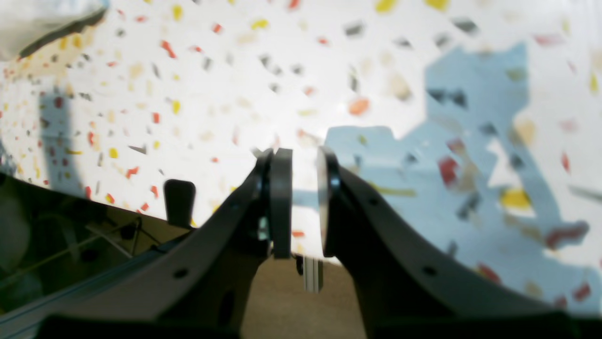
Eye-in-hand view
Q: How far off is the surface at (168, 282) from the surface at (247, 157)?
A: approx 15.6 cm
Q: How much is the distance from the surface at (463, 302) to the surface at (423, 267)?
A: I get 1.1 cm.
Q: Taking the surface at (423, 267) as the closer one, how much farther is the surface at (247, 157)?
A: 14.7 cm more distance.
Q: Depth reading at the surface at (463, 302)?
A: Roughly 4.8 cm from the viewpoint.
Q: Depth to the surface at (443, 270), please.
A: I'd say 5.6 cm.
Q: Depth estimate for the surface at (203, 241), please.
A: Close to 6.7 cm.
